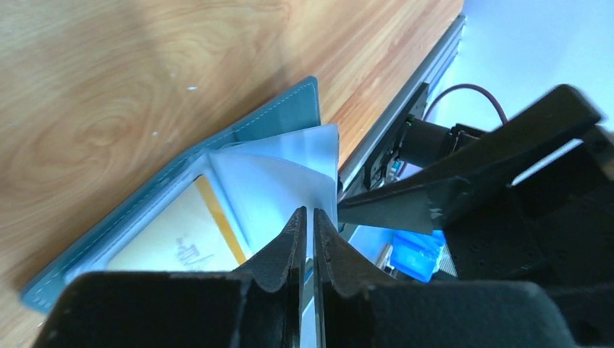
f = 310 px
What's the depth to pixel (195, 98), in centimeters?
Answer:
The camera is 13.7 centimeters from pixel (195, 98).
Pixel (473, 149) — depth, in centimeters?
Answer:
Its depth is about 14.9 centimeters.
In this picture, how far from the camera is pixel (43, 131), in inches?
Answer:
3.7 inches from the camera.
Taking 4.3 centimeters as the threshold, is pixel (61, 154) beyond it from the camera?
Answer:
Yes.
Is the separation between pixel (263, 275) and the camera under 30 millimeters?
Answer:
No.
